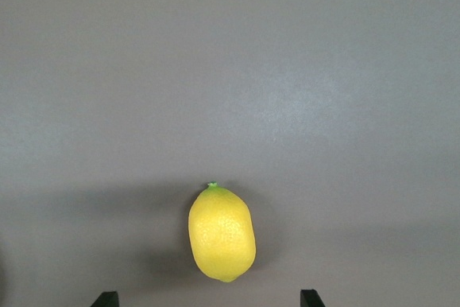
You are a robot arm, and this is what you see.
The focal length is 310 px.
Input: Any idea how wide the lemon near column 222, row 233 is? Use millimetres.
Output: 57 millimetres wide.
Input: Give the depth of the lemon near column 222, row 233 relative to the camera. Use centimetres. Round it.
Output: The lemon near column 222, row 233 sits about 26 centimetres away.
